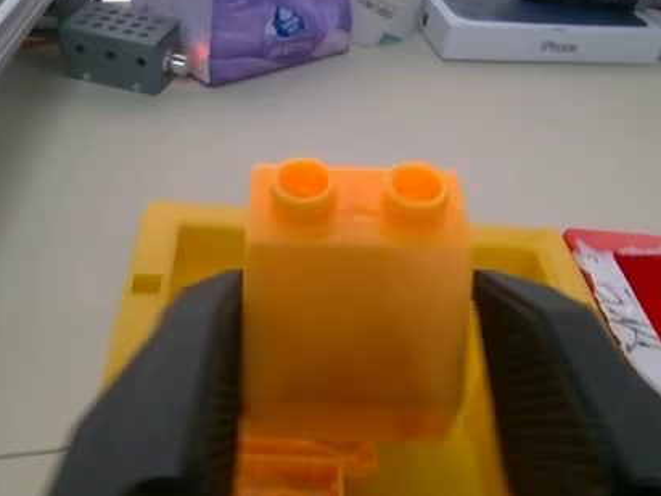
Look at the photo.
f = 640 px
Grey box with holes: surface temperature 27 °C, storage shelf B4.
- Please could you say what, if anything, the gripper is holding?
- The gripper is holding an orange toy block with two round studs visible on top.
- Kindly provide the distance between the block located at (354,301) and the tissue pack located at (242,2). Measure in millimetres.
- 336 mm
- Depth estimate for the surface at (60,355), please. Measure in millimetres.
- 224 mm
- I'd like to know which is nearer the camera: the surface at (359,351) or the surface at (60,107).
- The surface at (359,351)
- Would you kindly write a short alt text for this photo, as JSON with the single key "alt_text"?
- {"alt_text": "A gripper holds an orange toy block above a yellow bin on a pale table, with a purple package and an iPhone box behind."}
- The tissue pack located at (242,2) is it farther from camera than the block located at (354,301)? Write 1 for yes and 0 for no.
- 1
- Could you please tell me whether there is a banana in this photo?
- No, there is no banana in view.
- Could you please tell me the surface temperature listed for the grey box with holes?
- 27 °C
